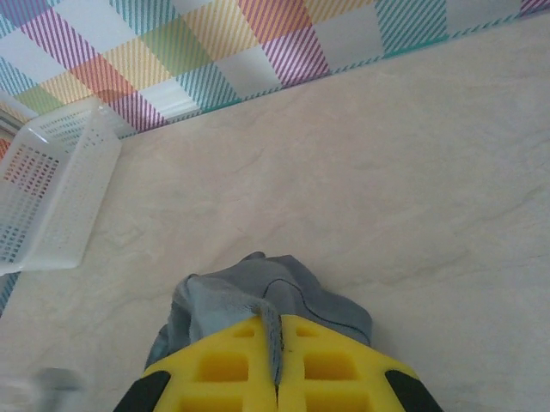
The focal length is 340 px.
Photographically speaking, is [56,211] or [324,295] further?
[56,211]

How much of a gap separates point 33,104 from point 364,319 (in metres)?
0.755

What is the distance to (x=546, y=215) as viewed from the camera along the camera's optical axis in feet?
1.055

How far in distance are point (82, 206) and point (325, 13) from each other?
19.94 inches

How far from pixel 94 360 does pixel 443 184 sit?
526 millimetres

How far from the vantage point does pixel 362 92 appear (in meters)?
0.492

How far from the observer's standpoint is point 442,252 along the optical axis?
348mm

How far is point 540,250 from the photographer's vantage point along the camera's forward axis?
311 millimetres

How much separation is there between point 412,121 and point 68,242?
1.855ft

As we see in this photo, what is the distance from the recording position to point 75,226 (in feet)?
1.893

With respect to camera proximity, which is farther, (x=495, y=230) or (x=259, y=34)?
(x=259, y=34)

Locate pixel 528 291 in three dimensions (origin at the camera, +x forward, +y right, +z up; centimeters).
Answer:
(30.2, 23.2, -7.6)

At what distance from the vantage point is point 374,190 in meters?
0.414

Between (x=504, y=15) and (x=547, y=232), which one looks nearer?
(x=547, y=232)

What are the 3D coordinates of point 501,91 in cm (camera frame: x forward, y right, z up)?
(39.8, 27.5, 13.8)

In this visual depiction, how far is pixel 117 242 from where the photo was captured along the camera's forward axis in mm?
581

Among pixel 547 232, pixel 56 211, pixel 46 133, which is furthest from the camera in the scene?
pixel 46 133

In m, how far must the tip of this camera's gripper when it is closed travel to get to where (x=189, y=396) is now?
0.037

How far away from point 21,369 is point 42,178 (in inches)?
15.70

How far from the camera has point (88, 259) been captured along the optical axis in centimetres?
59.4

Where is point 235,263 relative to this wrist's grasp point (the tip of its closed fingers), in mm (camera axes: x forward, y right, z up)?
(362, -50, -40)

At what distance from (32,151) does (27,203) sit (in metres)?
0.119

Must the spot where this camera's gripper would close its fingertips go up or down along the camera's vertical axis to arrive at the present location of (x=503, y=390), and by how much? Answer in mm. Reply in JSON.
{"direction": "down", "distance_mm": 118}

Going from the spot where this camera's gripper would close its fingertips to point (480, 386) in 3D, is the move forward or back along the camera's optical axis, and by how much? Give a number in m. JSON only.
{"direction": "forward", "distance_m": 0.193}

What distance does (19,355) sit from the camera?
56.0 centimetres

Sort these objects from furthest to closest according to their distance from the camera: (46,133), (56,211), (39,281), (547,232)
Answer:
(46,133) → (39,281) → (56,211) → (547,232)

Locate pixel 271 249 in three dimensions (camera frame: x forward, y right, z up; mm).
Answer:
(440, 1, -55)
